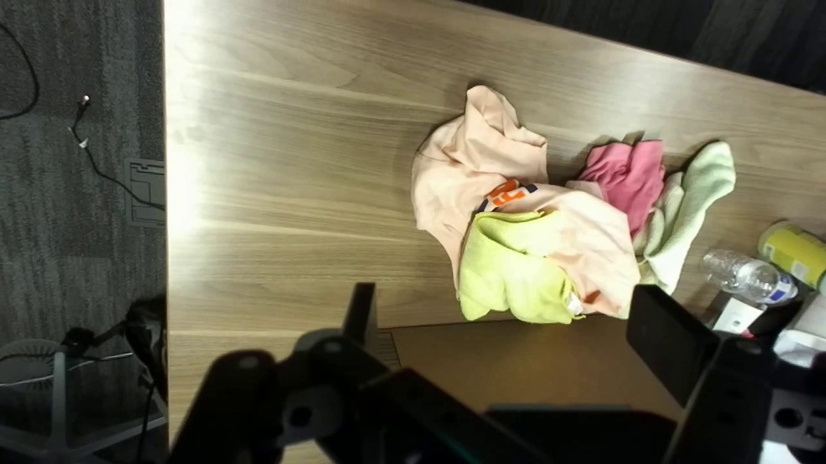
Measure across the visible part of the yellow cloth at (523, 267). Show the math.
Real size ≈ 12.9 cm
Opposite edges: (459, 267), (559, 267)
Size in the image = 559 − 459 = 100 px
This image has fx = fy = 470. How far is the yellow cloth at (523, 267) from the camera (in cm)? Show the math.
Depth = focal length × real size / size in the image = 470 × 12.9 / 100 = 60.6 cm
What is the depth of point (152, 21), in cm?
108.1
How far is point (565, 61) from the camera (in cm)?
53.8
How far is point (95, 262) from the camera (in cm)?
134.5
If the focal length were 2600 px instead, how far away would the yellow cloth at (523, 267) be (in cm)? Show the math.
Depth = focal length × real size / size in the image = 2600 × 12.9 / 100 = 335.4 cm
